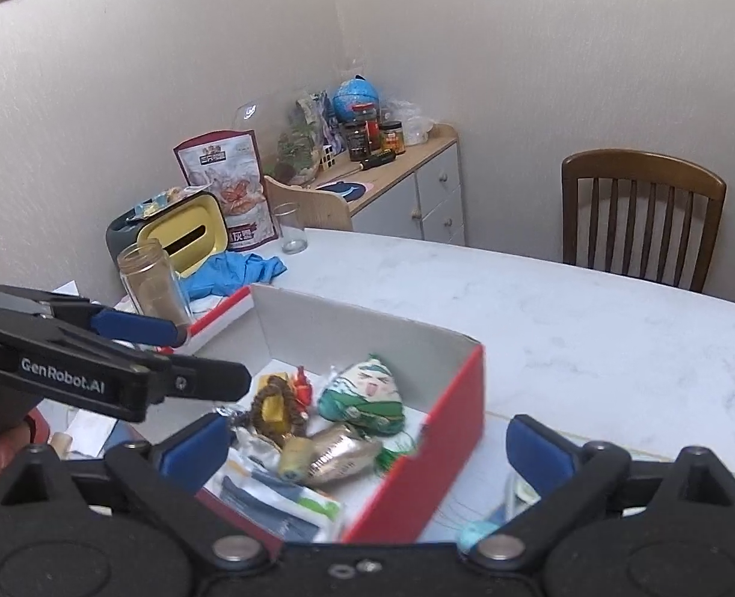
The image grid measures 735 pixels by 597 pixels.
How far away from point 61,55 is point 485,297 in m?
0.845

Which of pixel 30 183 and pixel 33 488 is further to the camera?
pixel 30 183

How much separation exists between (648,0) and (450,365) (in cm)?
106.1

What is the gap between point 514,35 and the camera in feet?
3.237

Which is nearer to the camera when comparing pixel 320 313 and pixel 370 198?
pixel 320 313

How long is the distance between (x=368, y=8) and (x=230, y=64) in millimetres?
492

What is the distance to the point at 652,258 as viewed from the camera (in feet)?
3.463

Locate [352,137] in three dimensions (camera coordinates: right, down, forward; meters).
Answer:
(-0.038, -0.417, 1.113)

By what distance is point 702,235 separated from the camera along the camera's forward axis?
0.909 m

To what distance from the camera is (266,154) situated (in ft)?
3.130

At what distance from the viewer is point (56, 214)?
669mm

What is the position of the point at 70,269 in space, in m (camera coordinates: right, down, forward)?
(-0.560, -0.060, 0.710)

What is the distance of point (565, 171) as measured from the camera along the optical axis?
1.018m

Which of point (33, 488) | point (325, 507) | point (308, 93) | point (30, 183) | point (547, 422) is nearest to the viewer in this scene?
point (33, 488)

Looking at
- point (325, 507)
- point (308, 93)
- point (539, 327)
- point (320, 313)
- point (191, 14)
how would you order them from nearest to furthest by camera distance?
point (325, 507), point (320, 313), point (539, 327), point (191, 14), point (308, 93)

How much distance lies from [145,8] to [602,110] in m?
1.106

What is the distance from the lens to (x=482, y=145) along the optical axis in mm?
1222

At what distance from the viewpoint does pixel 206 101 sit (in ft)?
2.958

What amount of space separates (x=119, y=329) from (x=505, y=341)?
15.96 inches

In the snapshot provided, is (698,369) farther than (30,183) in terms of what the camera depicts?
No

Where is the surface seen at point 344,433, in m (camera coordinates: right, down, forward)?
(-0.019, 0.114, 0.368)

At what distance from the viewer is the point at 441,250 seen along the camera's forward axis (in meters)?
0.706

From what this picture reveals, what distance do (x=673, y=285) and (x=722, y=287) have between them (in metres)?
0.182
